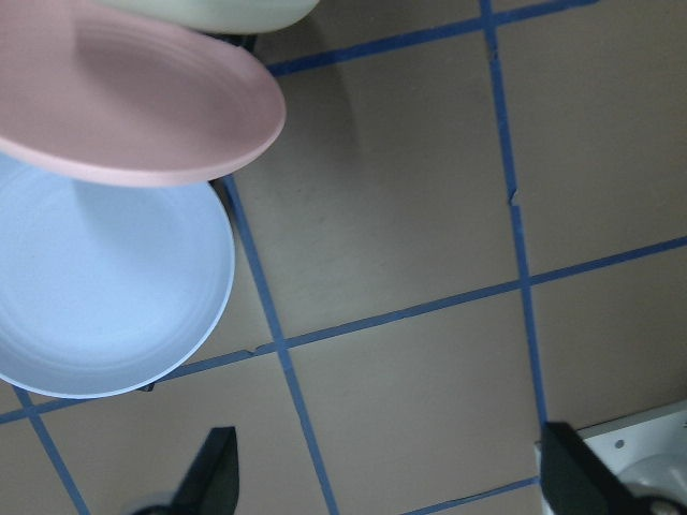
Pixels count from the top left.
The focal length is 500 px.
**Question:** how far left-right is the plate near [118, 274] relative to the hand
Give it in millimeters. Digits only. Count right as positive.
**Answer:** -201

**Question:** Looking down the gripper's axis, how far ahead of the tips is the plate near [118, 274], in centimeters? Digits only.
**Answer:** 25.0

